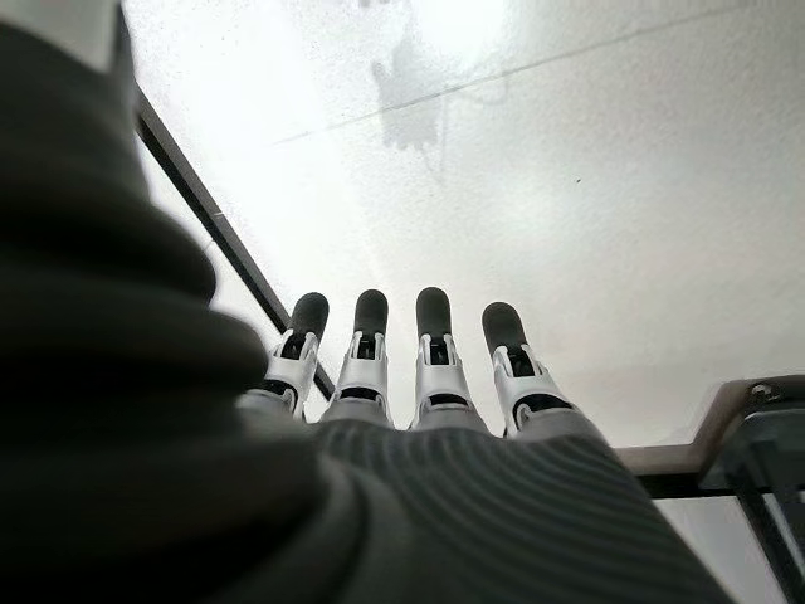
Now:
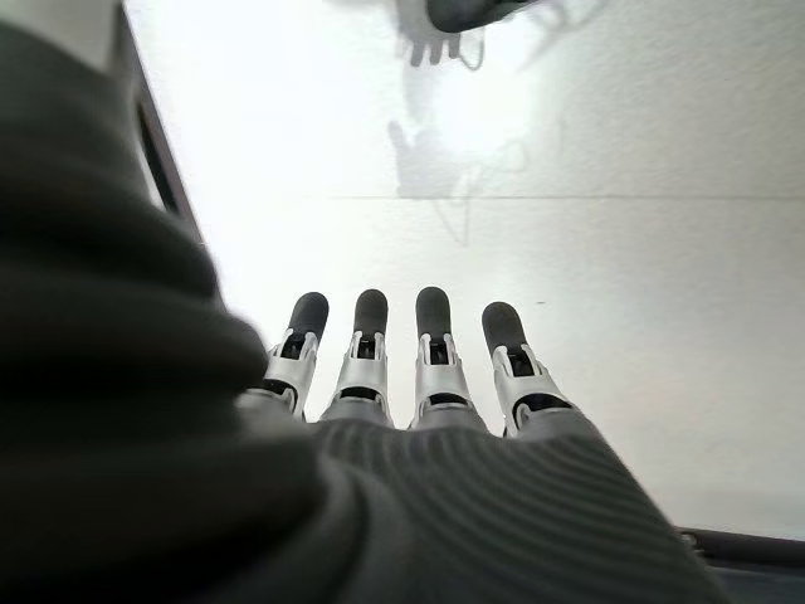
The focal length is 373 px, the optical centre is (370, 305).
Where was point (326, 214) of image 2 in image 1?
[310, 146]
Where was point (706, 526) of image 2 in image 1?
[772, 369]
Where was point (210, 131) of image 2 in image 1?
[168, 90]
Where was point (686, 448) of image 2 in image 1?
[740, 294]
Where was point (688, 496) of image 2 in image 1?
[749, 343]
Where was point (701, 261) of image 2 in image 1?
[726, 79]
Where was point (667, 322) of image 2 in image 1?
[700, 161]
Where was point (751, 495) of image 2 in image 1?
out of view
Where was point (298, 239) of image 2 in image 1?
[290, 183]
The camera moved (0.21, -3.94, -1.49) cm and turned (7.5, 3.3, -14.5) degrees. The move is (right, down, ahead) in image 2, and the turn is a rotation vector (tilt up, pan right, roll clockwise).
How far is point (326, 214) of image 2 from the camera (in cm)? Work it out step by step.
Same point in image 1: (310, 146)
Lens distortion: small
Without the rotation = (310, 146) rotated by (-7.5, -3.3, 14.5) degrees = (326, 188)
Shift in y = 188 - 214 = -26 px
Pixels from centre = 188 - 305 = -117 px
Depth = (focal length * move down - pixels from centre * move ahead) / shift = (373 * (-3.94) - (-117) * (-1.49)) / (-26) = (-1469.62 - 174.33) / (-26) = -1643.95 / (-26) = 63.2 cm
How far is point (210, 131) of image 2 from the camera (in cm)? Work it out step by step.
Same point in image 1: (168, 90)
Lens distortion: small
Without the rotation = (168, 90) rotated by (-7.5, -3.3, 14.5) degrees = (208, 102)
Shift in y = 102 - 131 = -29 px
Pixels from centre = 102 - 305 = -203 px
Depth = (focal length * move down - pixels from centre * move ahead) / shift = (373 * (-3.94) - (-203) * (-1.49)) / (-29) = (-1469.62 - 302.47) / (-29) = -1772.09 / (-29) = 61.1 cm
